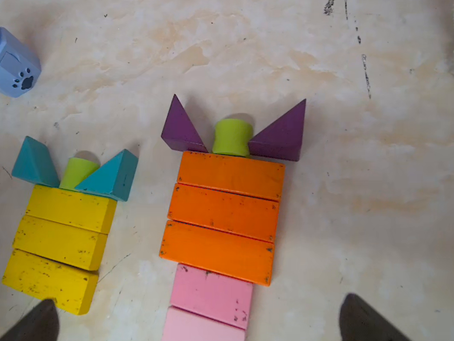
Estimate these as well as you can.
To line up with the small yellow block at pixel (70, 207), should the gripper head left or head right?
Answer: Left.
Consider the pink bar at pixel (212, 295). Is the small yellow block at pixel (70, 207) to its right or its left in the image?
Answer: Left.
